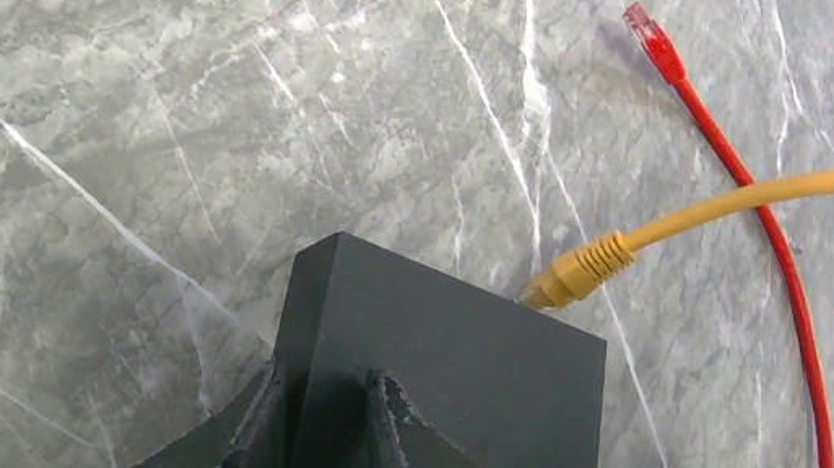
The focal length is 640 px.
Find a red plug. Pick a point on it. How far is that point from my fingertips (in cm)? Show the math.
Where the fingertips would meet: pixel (330, 380), depth ≈ 14.9 cm
Red plug: pixel (652, 36), depth ≈ 26.9 cm
Forward = object depth - fingertip depth = 26.9 - 14.9 = 12.0 cm
Right of the fingertips ≈ 13.3 cm
Down from the fingertips ≈ -13.2 cm
Distance = √(forward² + right² + down²) = √(12.0² + 13.3² + (-13.2)²) = 22.3 cm
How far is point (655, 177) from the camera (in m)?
0.270
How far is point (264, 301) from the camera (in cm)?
16.9
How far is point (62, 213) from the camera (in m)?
0.147
